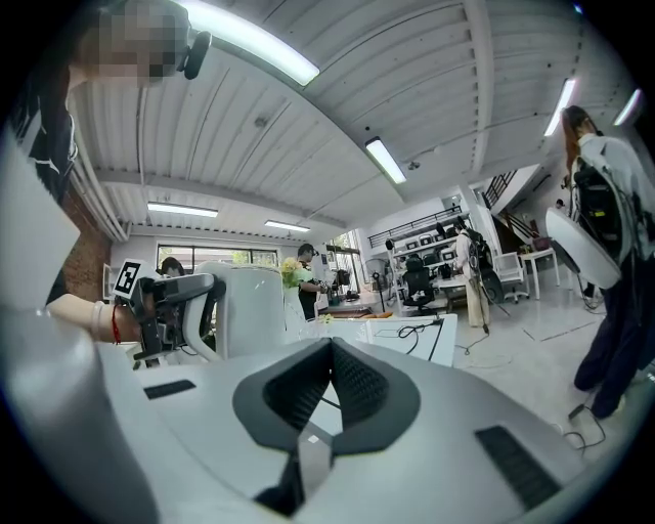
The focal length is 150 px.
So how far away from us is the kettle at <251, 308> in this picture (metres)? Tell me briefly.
In camera coordinates, the kettle at <251, 308> has a depth of 0.243m.

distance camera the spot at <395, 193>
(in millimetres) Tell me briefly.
In camera coordinates, the spot at <395, 193> has a depth of 3047mm.

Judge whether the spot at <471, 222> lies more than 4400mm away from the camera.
No.

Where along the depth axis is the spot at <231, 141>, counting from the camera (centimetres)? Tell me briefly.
The spot at <231, 141> appears at a camera distance of 143.0cm.

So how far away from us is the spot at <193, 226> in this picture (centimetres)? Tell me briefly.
The spot at <193, 226> appears at a camera distance of 299.9cm.

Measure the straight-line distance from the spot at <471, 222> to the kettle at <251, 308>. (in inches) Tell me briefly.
The Euclidean distance from the spot at <471, 222> to the kettle at <251, 308> measures 146.0in.

